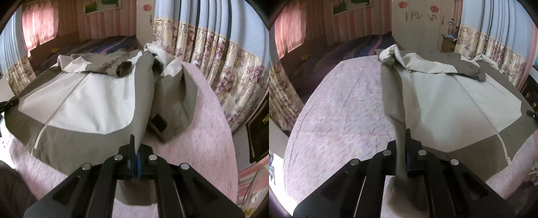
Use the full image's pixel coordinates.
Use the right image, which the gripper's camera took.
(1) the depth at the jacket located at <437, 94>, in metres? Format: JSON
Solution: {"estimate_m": 0.264}
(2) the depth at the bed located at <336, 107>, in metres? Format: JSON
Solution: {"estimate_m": 0.246}
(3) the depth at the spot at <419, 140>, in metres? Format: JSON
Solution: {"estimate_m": 0.184}
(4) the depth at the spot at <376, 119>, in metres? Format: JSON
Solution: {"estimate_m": 0.227}
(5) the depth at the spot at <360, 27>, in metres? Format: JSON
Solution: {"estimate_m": 2.223}
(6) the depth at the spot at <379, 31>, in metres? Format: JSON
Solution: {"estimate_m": 2.436}
